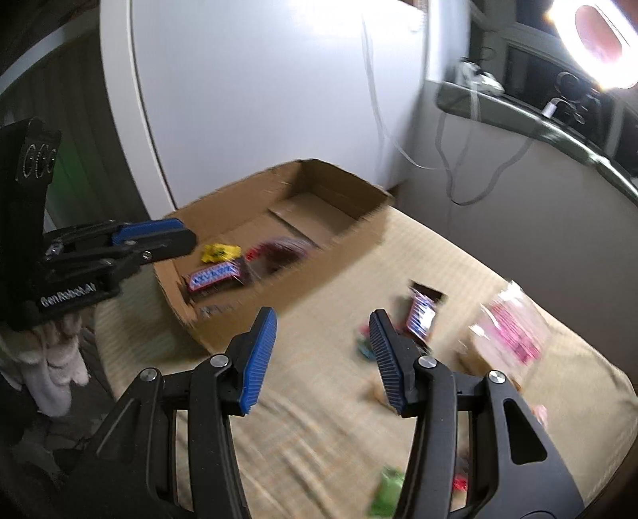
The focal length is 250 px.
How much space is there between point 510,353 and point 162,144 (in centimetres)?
45.1

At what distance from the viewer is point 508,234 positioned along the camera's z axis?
49.4 cm

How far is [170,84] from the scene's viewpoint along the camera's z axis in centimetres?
20.7

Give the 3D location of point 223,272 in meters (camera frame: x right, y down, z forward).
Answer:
(-0.101, 0.021, 0.242)

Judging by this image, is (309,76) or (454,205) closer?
(309,76)

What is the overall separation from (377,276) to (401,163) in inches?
19.01

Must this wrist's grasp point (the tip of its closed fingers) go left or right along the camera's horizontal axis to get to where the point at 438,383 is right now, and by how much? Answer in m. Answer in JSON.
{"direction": "right", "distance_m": 0.036}

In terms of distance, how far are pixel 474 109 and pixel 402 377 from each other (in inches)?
23.62

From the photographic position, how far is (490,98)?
38.1 cm

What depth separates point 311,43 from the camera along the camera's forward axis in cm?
28.4

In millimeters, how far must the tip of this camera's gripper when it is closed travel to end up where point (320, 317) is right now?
110

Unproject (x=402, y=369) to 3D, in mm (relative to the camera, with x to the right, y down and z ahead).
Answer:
(28, 39, 73)

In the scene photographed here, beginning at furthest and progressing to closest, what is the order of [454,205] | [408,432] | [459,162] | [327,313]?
[454,205] > [459,162] > [327,313] > [408,432]

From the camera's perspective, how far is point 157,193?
0.273 meters

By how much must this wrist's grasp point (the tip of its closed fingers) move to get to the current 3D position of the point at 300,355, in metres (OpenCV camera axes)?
(-0.018, 0.056, 0.076)

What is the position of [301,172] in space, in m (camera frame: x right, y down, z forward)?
(-0.029, -0.124, 0.366)

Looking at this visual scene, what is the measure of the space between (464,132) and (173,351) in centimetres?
68.6

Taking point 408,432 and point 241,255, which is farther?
point 241,255

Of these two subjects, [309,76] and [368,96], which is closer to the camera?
[309,76]

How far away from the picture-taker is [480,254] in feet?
1.930

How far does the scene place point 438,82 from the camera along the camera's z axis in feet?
1.507

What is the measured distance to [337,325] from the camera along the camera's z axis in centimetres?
23.0

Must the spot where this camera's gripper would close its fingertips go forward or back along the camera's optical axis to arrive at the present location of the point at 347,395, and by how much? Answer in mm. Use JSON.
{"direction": "forward", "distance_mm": 51}

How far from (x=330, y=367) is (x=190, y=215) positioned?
0.794 feet

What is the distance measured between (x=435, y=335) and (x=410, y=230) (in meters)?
0.160

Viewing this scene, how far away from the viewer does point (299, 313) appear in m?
0.239

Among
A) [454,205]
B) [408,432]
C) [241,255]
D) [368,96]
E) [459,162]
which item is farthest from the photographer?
[454,205]
